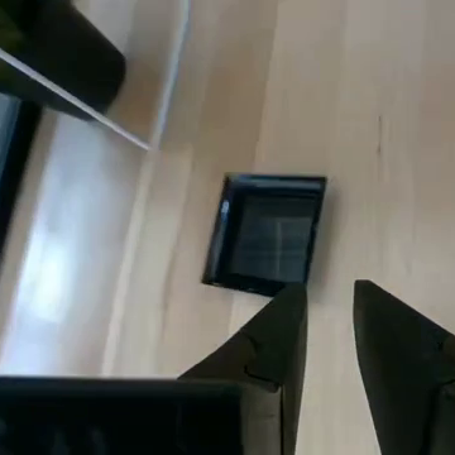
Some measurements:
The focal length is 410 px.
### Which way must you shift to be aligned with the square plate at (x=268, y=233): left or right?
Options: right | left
left

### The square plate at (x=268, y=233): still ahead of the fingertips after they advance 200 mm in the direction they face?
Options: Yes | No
No

